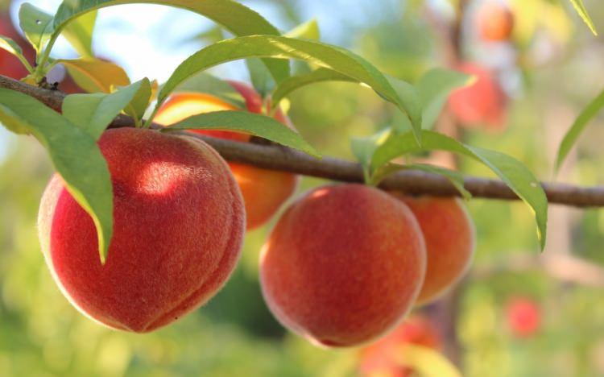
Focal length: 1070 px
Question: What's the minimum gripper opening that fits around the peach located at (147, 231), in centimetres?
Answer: 6.4 cm

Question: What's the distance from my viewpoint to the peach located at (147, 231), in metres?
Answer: 0.321 m

